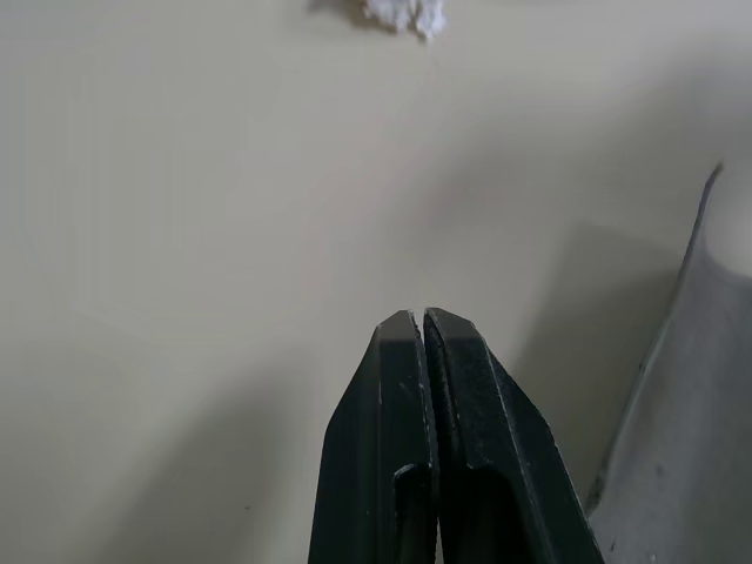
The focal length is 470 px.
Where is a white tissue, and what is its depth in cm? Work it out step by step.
Location: (401, 22)
Opposite edges: (377, 19), (444, 19)
Size in the image = 444 − 377 = 67 px
Physical size ≈ 3.8 cm
Depth = focal length × physical size / size in the image = 470 × 3.8 / 67 = 26.7 cm
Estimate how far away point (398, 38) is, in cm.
25.1
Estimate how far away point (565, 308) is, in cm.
16.1
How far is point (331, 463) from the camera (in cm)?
6.2
